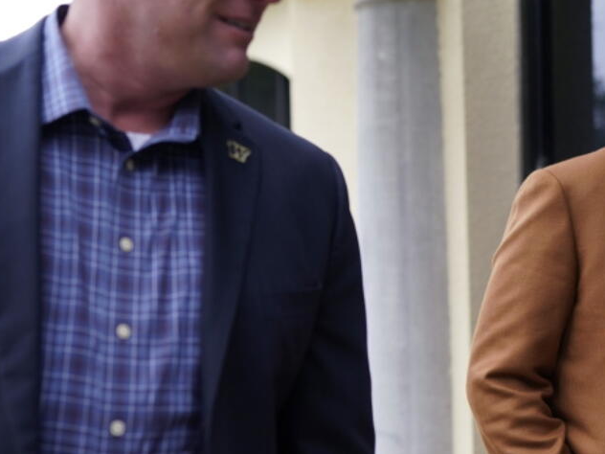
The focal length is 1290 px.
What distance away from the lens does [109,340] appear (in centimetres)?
175

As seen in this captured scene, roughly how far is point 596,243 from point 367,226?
2.47m

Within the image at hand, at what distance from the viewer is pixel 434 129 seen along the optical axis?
16.6 feet

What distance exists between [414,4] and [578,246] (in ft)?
8.12

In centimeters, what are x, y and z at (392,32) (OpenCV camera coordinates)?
(35, -76, 504)

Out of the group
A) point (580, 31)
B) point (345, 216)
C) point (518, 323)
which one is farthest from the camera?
point (580, 31)

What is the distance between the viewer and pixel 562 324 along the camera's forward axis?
9.04 feet

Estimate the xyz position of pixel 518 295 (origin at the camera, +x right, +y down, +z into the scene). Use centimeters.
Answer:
(46, 15, 275)

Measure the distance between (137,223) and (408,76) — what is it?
333 centimetres

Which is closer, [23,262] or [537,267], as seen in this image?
[23,262]

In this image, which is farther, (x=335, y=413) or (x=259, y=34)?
(x=259, y=34)

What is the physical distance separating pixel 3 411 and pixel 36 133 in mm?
379

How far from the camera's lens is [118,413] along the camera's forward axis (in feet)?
5.69

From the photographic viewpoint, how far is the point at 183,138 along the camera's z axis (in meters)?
1.87

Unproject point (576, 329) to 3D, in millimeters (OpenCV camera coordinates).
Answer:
(589, 221, 2754)

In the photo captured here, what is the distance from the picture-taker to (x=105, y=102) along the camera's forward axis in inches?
74.0

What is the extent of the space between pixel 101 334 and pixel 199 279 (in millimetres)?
159

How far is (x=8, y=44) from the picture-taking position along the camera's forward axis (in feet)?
6.30

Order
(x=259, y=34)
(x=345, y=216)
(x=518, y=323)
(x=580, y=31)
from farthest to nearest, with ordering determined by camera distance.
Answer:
(x=259, y=34), (x=580, y=31), (x=518, y=323), (x=345, y=216)

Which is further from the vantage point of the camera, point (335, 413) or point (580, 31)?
point (580, 31)

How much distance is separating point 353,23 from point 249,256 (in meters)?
3.84

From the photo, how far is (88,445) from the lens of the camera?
1.73 m

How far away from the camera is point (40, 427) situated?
171 cm
